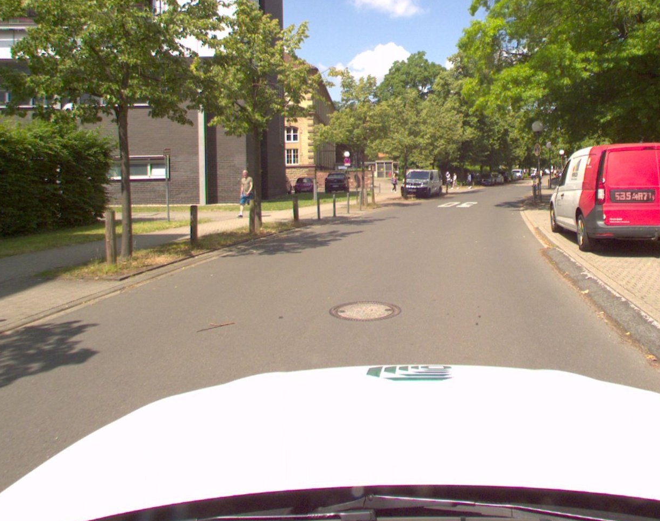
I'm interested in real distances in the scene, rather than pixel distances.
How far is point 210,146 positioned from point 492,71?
50.5 ft

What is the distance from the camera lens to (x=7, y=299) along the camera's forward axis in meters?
7.42

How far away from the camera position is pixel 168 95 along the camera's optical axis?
371 inches

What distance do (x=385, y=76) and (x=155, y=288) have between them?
64.7 metres

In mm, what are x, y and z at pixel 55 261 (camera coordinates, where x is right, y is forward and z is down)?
(-4868, 10390, -67)

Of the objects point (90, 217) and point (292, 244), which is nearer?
point (292, 244)

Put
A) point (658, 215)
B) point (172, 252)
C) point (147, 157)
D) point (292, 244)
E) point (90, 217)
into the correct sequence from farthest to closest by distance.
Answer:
point (147, 157), point (90, 217), point (292, 244), point (172, 252), point (658, 215)

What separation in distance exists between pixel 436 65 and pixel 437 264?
60834mm

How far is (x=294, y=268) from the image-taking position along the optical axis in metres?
8.49

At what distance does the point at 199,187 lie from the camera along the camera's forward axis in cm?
2795

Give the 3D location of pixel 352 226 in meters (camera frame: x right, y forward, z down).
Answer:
(0.76, 15.70, -1.02)

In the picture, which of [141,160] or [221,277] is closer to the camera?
[221,277]

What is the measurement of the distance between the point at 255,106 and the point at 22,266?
6861 mm

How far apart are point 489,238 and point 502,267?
12.1 feet

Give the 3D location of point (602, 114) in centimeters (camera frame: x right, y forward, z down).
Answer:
(1015, 1758, -522)

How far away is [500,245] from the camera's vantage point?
33.4 feet

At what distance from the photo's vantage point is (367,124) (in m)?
25.8

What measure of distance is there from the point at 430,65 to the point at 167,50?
60478 mm

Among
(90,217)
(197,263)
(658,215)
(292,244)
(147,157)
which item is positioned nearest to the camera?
(658,215)

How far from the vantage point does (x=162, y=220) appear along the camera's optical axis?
2000 centimetres

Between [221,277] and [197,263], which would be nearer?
[221,277]

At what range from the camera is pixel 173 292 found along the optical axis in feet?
24.4

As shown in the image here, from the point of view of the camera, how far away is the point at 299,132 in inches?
2157
